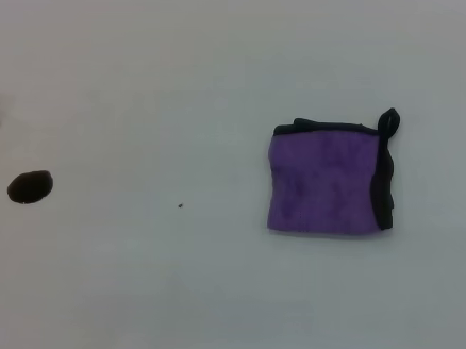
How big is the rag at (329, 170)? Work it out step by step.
Physical size: about 11.2 cm
Opposite edges: (270, 170), (392, 172)
Size in the image = sqrt((392 - 270)^2 + (172 - 170)^2) = 122 px
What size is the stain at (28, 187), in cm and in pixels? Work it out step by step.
Physical size: about 4.4 cm
Opposite edges: (7, 187), (52, 187)
Size in the image = 52 - 7 = 45 px
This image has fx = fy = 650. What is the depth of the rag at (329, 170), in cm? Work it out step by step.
Depth = focal length * physical size / size in the image = 650 * 11.2 / 122 = 59.7 cm
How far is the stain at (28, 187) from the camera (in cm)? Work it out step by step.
Depth = focal length * physical size / size in the image = 650 * 4.4 / 45 = 63.6 cm
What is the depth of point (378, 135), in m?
0.606
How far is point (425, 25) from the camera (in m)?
0.691
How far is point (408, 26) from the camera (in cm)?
69.2
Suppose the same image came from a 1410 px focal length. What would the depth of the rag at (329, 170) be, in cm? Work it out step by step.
Depth = focal length * physical size / size in the image = 1410 * 11.2 / 122 = 129.4 cm
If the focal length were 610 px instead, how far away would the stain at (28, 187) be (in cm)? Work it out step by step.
Depth = focal length * physical size / size in the image = 610 * 4.4 / 45 = 59.6 cm
